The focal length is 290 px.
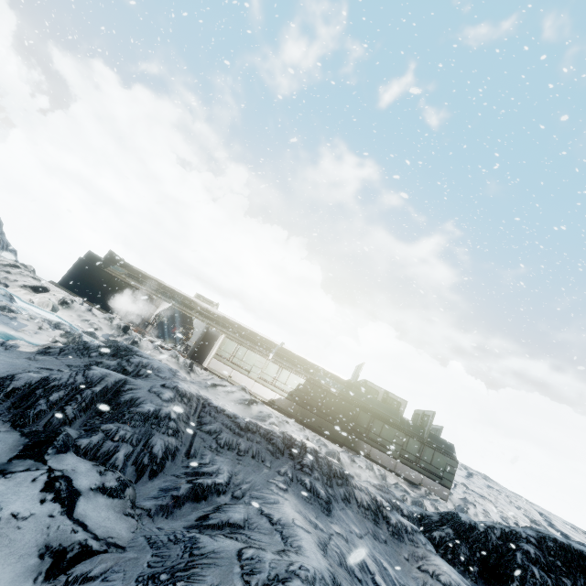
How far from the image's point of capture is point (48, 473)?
3.23 m

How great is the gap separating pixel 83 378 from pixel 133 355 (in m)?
1.90

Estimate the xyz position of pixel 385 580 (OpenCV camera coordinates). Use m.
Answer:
(1.42, 4.43, 4.52)

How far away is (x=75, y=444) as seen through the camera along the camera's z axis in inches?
151

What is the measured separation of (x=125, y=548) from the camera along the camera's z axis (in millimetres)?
2943

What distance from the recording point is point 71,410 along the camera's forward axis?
4293 mm

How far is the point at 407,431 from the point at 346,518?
1713cm

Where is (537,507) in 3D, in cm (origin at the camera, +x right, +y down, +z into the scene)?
(3315, 2906, 3966)

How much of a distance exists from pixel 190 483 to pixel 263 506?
107cm

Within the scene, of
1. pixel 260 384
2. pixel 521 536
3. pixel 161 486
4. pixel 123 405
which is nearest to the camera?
pixel 161 486

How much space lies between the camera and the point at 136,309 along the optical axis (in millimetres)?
22922

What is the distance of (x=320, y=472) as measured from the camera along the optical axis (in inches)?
233

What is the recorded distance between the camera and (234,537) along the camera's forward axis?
338 cm

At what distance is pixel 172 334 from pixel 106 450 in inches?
1209

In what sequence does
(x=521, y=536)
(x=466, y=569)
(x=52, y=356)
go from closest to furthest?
1. (x=52, y=356)
2. (x=466, y=569)
3. (x=521, y=536)

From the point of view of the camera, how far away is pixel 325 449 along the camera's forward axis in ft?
52.0

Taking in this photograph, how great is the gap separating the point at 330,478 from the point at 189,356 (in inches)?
695

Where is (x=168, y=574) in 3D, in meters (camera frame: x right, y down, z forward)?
(-1.12, 2.52, 2.62)

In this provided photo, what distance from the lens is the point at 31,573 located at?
2.43 meters

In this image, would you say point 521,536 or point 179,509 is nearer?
point 179,509

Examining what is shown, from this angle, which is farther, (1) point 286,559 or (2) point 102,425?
(2) point 102,425

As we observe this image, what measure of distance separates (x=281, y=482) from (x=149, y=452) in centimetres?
226

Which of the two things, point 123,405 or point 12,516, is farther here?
point 123,405
